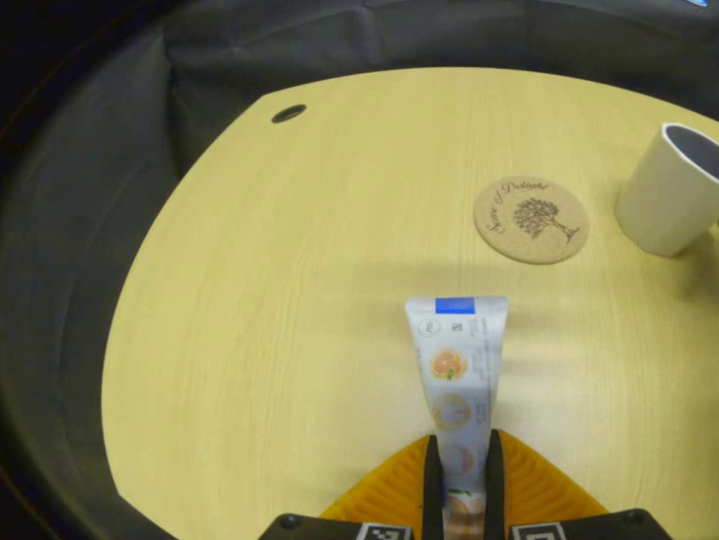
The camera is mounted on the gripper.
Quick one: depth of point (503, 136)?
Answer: approx. 295 millimeters
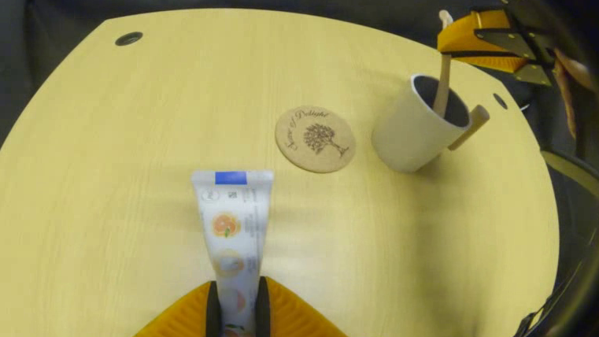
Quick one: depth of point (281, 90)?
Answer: approx. 333 millimeters
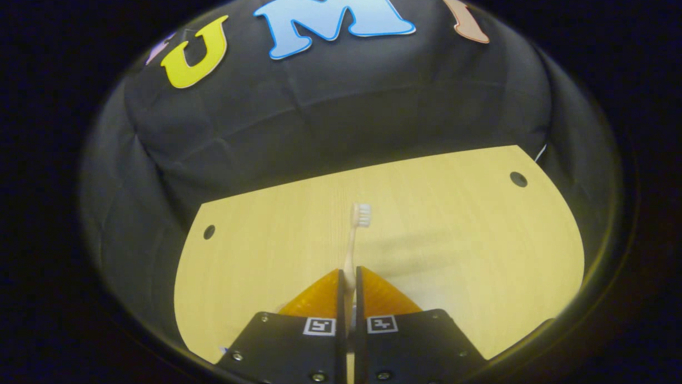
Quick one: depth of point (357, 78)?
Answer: approx. 383 millimeters
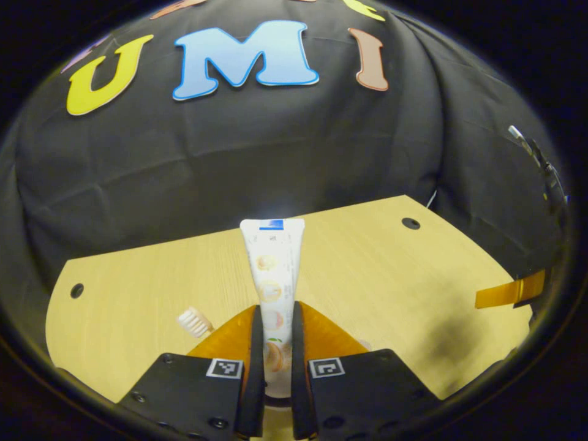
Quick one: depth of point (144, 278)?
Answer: approx. 293 millimeters
